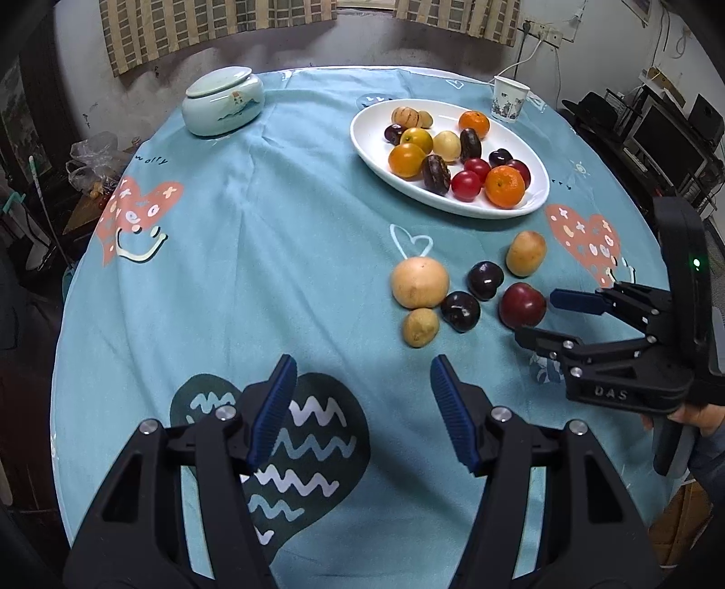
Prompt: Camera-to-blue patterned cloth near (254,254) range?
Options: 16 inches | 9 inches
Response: 9 inches

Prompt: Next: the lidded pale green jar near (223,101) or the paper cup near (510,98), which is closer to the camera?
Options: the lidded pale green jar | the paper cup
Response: the lidded pale green jar

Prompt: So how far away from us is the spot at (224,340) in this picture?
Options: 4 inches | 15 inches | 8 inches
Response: 8 inches

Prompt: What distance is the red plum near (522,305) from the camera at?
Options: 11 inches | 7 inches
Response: 7 inches

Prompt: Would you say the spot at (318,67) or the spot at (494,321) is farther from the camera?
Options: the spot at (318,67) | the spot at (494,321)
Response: the spot at (318,67)

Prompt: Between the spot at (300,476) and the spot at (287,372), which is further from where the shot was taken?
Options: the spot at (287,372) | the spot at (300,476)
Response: the spot at (300,476)

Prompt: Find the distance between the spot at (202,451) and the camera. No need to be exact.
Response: 2 inches

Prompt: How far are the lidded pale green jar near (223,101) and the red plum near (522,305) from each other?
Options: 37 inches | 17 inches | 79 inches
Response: 17 inches

